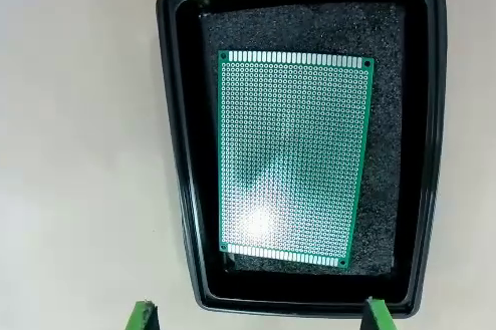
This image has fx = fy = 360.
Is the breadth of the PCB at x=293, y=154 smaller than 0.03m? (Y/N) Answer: N
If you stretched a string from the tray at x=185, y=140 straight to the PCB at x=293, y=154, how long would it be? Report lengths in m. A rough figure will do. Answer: 0.06m
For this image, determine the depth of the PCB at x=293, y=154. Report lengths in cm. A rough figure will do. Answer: 19cm
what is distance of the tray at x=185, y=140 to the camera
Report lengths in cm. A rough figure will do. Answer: 19cm
